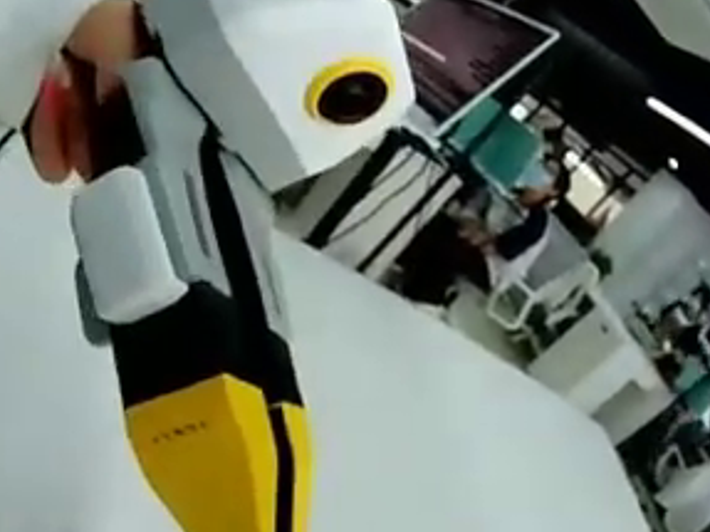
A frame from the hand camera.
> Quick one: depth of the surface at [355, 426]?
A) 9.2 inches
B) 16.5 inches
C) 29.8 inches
B
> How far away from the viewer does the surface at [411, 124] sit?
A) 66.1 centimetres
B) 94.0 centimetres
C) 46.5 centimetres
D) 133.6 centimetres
A
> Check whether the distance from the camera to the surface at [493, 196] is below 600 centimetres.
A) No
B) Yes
B
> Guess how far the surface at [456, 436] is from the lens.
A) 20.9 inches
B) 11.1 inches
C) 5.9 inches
A
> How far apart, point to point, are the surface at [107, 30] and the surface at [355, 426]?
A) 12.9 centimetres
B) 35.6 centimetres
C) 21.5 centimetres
B
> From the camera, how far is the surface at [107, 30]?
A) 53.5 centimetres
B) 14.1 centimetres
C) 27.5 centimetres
B
